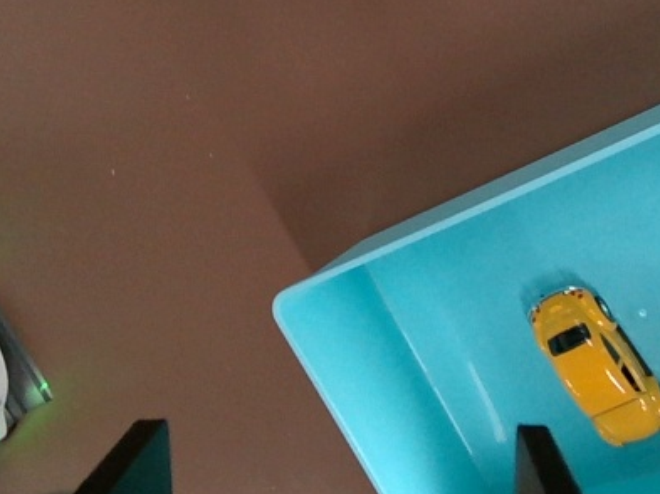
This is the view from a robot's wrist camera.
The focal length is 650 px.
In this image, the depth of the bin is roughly forty-five centimetres.
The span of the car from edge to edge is five centimetres.
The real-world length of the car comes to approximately ten centimetres.
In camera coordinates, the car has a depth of thirty-seven centimetres.
